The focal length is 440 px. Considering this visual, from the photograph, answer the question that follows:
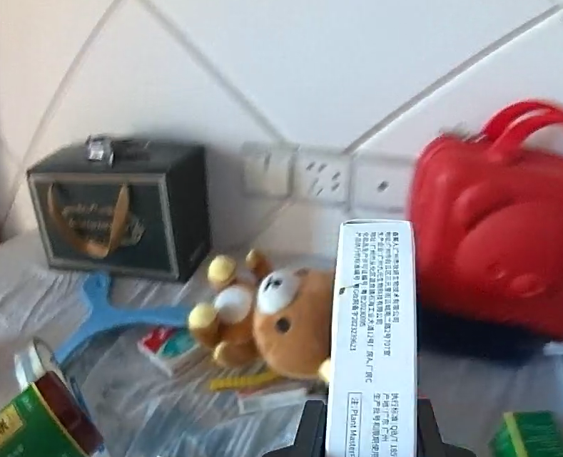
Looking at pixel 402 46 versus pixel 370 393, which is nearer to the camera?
pixel 370 393

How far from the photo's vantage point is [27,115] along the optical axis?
71.6 cm

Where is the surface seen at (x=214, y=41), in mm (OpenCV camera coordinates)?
(-104, -266, 585)

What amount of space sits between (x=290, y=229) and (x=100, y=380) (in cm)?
35.9

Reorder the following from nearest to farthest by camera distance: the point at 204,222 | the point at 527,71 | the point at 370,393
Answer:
the point at 370,393
the point at 527,71
the point at 204,222

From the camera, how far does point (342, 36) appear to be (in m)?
0.539

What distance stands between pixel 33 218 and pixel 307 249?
1.914 ft

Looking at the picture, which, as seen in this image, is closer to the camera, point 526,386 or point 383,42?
point 526,386

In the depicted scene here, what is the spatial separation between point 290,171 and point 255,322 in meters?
0.268

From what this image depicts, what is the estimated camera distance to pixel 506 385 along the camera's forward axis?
440 mm

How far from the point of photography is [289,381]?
1.467 ft

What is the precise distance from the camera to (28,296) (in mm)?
628

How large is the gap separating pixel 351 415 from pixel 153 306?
0.546m

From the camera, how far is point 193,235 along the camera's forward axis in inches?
26.00

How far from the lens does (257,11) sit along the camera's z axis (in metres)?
0.551

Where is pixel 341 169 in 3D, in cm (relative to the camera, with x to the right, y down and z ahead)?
(8.2, -8.4, 61.4)

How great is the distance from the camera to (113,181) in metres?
0.581

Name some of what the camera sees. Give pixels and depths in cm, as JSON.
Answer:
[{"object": "dark green gift box", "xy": [127, 211], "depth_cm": 58.7}, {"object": "round cloth-covered table", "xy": [205, 418], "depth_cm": 42.5}, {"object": "red case", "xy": [505, 225], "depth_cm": 43.2}, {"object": "bear plush", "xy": [284, 318], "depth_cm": 41.1}, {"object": "thin white printed box", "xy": [369, 382], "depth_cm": 9.3}]
